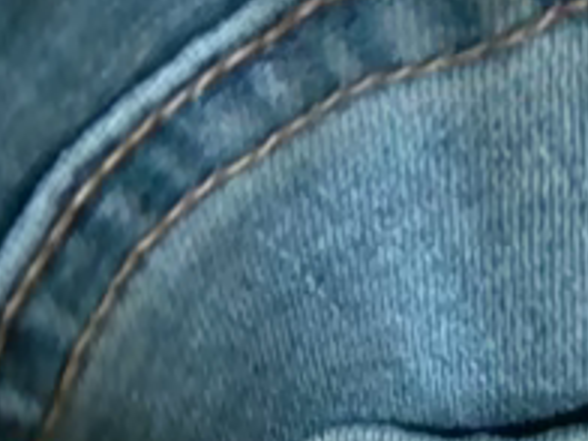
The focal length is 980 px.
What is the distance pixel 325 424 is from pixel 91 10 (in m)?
0.05

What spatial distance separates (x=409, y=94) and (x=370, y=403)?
0.112 feet

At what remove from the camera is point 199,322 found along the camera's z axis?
10.4 cm

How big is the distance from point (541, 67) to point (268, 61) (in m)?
0.03

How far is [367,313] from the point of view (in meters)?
0.10

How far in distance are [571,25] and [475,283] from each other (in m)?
0.03

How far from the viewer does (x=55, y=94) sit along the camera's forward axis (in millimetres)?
95

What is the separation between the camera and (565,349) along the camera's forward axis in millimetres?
111

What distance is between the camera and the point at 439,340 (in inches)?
4.23

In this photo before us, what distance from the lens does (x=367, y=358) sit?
107mm

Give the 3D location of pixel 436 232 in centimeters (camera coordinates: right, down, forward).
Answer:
(1.5, 0.1, 10.4)

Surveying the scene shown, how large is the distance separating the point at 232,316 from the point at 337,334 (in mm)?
11

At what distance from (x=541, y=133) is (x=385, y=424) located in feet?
0.12

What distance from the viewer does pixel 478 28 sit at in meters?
0.10

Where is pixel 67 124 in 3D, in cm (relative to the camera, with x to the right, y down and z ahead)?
(-2.2, -0.9, 9.6)

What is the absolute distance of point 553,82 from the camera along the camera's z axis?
0.327ft

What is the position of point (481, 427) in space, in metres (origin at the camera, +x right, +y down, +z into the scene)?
(0.022, 0.024, 0.112)

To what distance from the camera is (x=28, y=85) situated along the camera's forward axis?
0.09m
